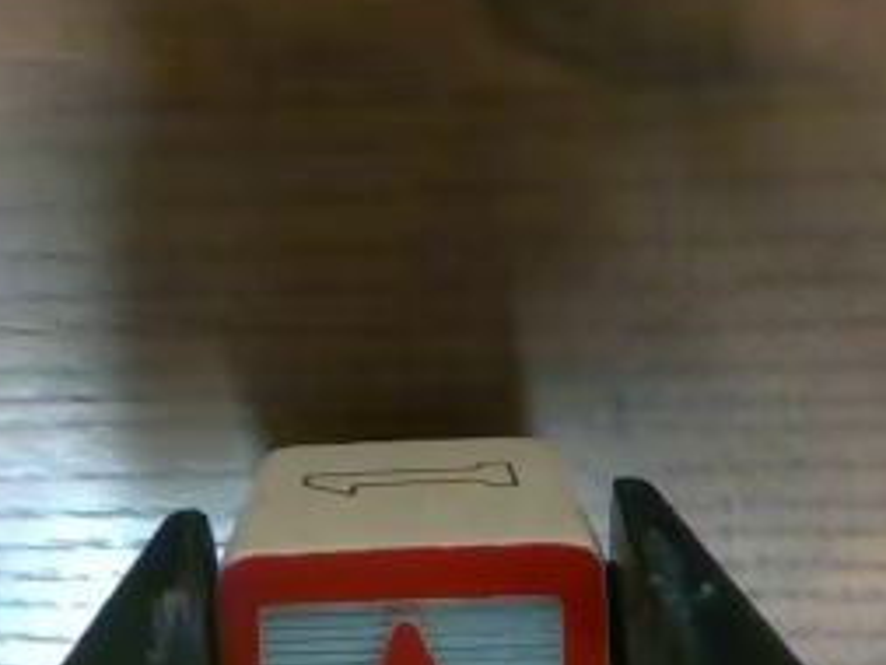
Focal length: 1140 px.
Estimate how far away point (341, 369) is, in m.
0.126
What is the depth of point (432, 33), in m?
0.123
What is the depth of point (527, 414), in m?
0.127
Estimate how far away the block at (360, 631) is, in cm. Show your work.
Real size ≈ 2.7 cm
Edge pixels: (222, 631), (607, 631)
Size in pixels = 607 - 222 = 385 px
Distance from the camera = focal length · real size / size in pixels = 1140 · 2.7 / 385 = 8.0 cm
